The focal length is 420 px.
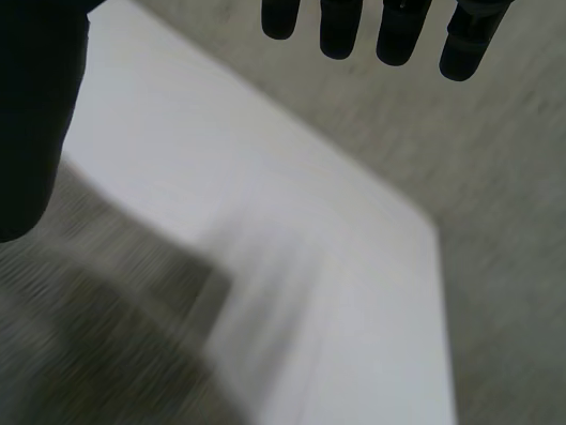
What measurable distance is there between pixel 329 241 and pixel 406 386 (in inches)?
5.93

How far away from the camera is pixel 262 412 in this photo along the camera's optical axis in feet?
0.819

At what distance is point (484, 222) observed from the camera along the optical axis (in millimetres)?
658

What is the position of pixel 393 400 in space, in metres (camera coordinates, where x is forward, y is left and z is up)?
(0.325, -0.083, -0.143)

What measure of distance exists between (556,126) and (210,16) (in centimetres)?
50.2

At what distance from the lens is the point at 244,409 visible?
0.807 ft

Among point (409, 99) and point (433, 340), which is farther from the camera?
point (409, 99)

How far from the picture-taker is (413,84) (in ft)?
1.927

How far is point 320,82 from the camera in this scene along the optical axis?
0.622 metres

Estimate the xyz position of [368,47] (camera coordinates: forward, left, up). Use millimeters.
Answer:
(579, -117, 226)

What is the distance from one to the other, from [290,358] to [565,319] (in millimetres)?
605

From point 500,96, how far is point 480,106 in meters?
0.025

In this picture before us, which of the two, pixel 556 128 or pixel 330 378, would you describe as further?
pixel 556 128

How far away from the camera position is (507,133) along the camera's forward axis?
58.6 centimetres

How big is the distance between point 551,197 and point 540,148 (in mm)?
78

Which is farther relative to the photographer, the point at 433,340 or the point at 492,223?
the point at 492,223

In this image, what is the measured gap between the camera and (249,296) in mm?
311

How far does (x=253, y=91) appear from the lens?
615 millimetres

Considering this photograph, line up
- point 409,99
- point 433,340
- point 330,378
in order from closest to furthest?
1. point 330,378
2. point 433,340
3. point 409,99

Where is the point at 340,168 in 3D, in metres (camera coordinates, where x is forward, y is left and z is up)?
(0.601, -0.081, 0.062)

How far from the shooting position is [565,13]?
1.662 ft

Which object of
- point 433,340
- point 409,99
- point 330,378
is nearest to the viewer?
point 330,378

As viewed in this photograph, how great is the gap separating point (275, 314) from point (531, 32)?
47.4 centimetres
